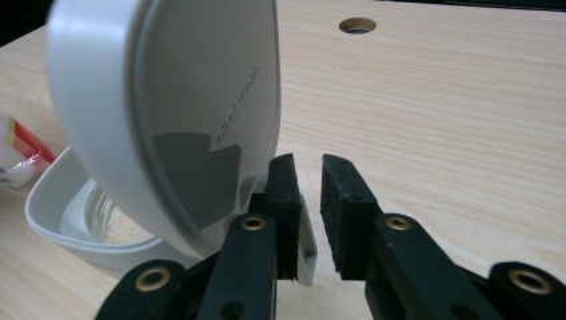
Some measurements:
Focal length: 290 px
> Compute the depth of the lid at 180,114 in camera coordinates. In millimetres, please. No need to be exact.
Roughly 62 mm from the viewpoint.
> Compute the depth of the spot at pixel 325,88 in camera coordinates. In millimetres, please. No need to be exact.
Roughly 304 mm from the viewpoint.
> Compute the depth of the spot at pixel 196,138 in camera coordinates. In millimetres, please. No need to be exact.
Roughly 69 mm from the viewpoint.
